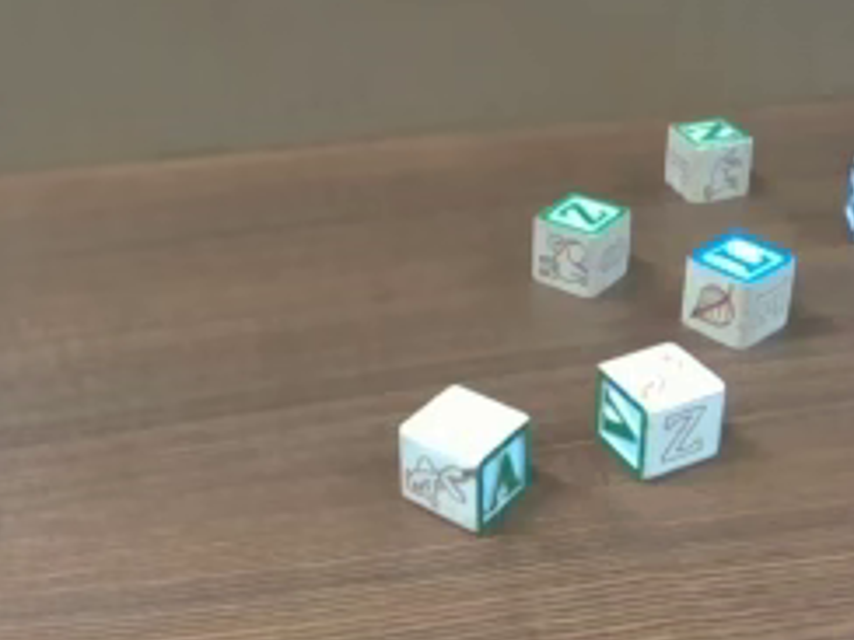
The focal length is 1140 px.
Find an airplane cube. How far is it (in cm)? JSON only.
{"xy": [740, 264], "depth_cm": 42.9}
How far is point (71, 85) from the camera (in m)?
0.592
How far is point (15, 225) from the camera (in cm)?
55.6
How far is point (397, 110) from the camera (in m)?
0.621
